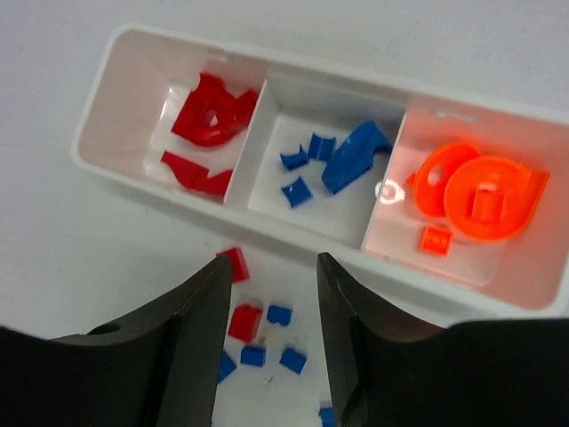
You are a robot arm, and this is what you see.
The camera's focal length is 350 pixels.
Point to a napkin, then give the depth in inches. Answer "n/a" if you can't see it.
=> n/a
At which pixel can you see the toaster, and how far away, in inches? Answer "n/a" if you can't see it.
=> n/a
How much is the distance from the white tray seen at (293, 107) to the spot at pixel (535, 233)? Answer "n/a" if you can't see it.
=> About 6.4 inches.
